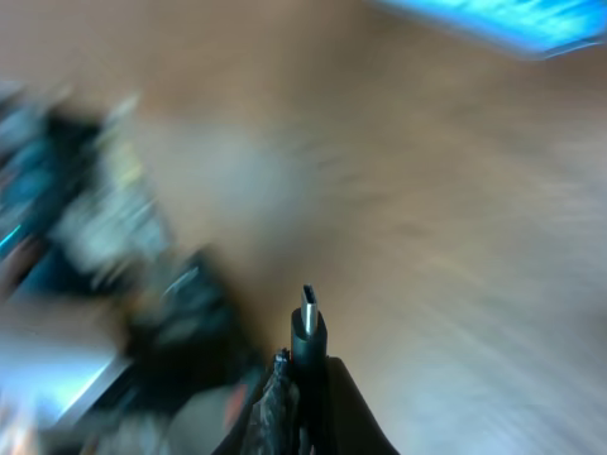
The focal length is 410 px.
> Please identify which of the point at (3,18) and the point at (564,53) is nearest the camera.
1: the point at (3,18) 2: the point at (564,53)
2
> The point at (502,262) is less than 40 cm from camera, true?
1: No 2: Yes
2
> Who's farther from the camera here, the point at (286,37) or the point at (224,147)?
1: the point at (224,147) 2: the point at (286,37)
1
> Does the point at (242,119) or the point at (411,121) sit farther from the camera?
1: the point at (411,121) 2: the point at (242,119)
2
> What is the direct line distance between the point at (411,121) and the point at (286,37)?
1: 12.7 cm 2: 30.4 cm 3: 19.6 cm
3
